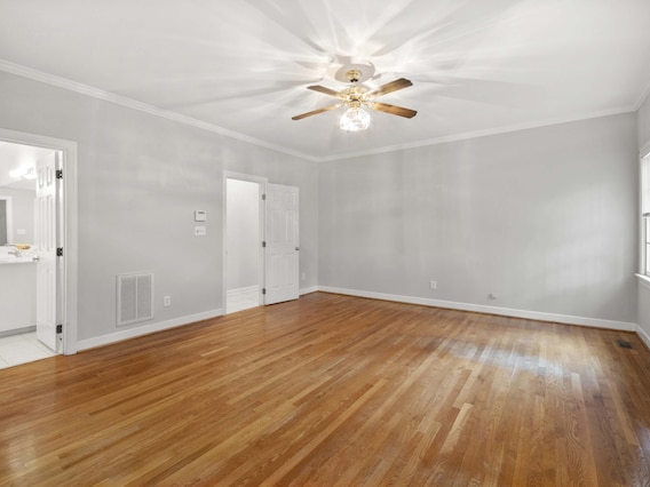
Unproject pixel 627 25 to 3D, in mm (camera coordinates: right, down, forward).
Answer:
(2329, -1683, 2712)

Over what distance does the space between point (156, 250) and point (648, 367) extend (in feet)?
18.2

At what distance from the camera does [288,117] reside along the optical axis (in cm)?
469

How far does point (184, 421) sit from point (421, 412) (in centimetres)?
170

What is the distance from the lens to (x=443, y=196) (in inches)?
232

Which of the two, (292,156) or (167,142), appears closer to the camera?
(167,142)

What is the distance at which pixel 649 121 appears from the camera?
3992mm

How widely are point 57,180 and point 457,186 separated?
219 inches

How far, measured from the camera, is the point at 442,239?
5.93 metres

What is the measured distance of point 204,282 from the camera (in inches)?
195

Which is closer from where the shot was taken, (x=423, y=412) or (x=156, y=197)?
(x=423, y=412)

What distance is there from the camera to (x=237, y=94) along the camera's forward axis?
3.86 meters

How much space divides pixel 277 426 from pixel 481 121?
4845 mm

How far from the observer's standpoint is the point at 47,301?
3.71 m

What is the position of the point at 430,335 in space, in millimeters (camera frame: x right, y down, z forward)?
(1345, 1179, 4379)

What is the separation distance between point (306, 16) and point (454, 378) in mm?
3245

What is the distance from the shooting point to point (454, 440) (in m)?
2.18

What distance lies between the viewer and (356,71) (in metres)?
3.23

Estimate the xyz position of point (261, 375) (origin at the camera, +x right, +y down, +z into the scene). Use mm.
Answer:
(-589, 1215, 3074)

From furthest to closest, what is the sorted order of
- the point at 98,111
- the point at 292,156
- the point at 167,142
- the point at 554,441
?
the point at 292,156, the point at 167,142, the point at 98,111, the point at 554,441

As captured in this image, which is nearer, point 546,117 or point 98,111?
point 98,111

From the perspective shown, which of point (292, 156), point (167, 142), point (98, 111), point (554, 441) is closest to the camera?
point (554, 441)

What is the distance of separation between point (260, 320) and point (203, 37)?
11.9 feet
